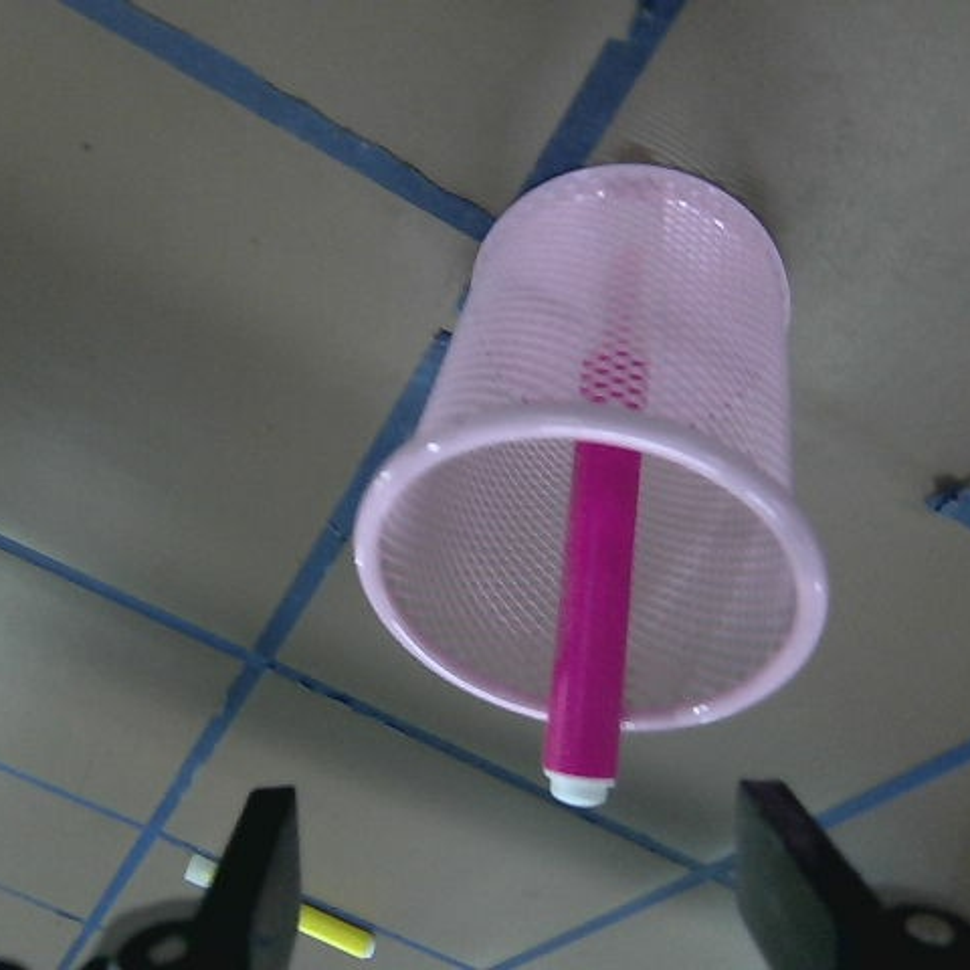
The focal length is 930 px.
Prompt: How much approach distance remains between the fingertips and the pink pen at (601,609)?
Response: Along where the gripper points, the separation between its tips and the pink pen at (601,609) is 1.1in.

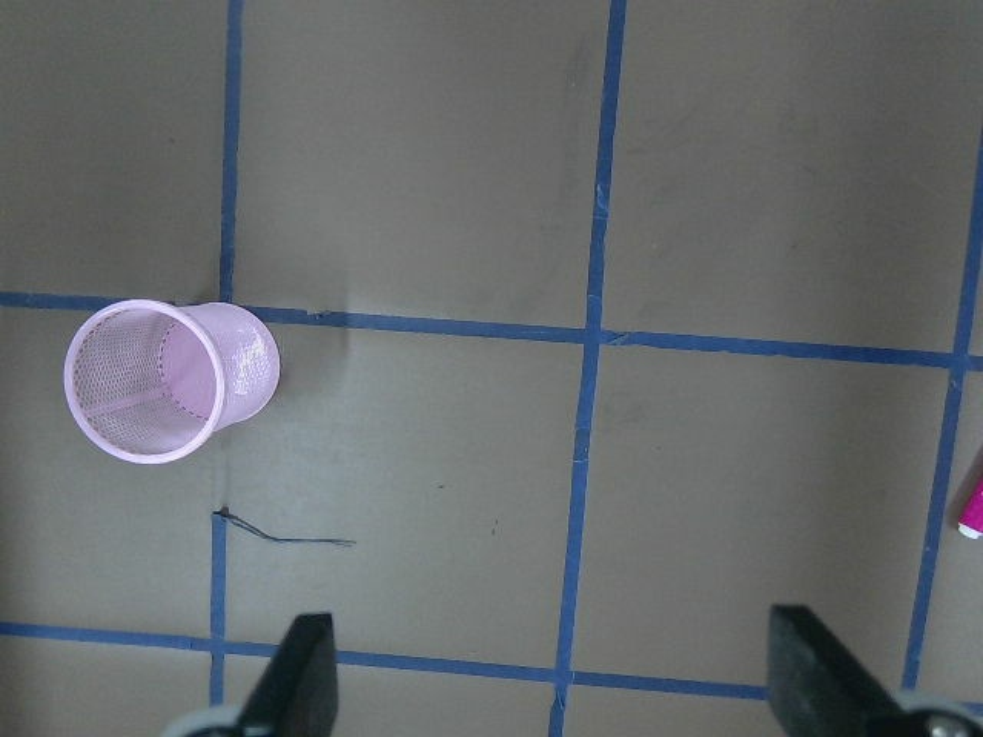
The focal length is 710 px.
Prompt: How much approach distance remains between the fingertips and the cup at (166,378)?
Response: Along where the gripper points, the separation between its tips and the cup at (166,378) is 12.9in.

